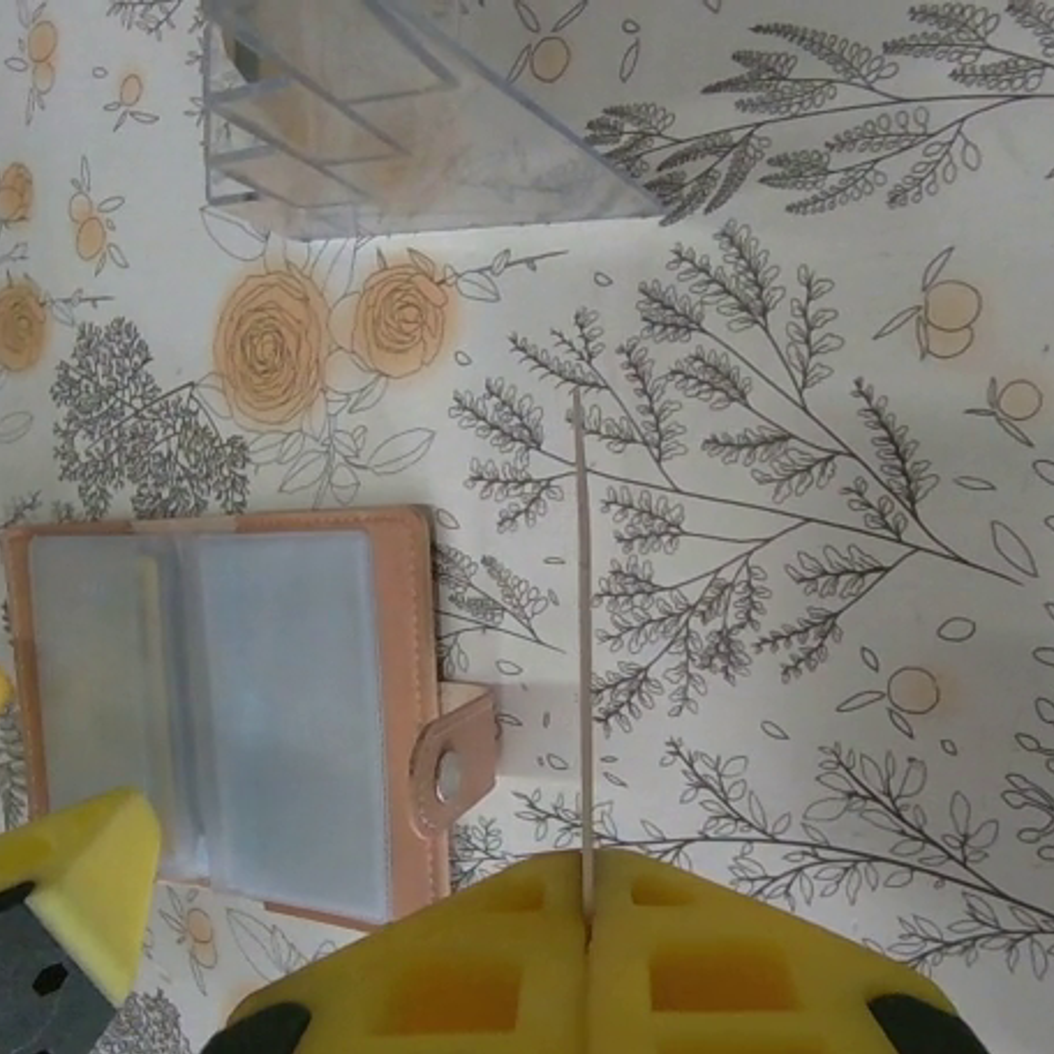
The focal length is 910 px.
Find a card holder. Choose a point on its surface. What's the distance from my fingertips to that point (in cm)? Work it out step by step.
Where the fingertips would meet: pixel (586, 897), depth ≈ 9.3 cm
Card holder: pixel (232, 669), depth ≈ 24.5 cm
Forward = object depth − fingertip depth = 24.5 − 9.3 = 15.2 cm
Right of the fingertips ≈ -9.5 cm
Down from the fingertips ≈ -0.4 cm
Total distance = √(forward² + right² + down²) = √(15.2² + (-9.5)² + (-0.4)²) = 17.9 cm
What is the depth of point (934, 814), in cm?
16.6
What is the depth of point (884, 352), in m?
0.165
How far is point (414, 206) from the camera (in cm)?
19.3
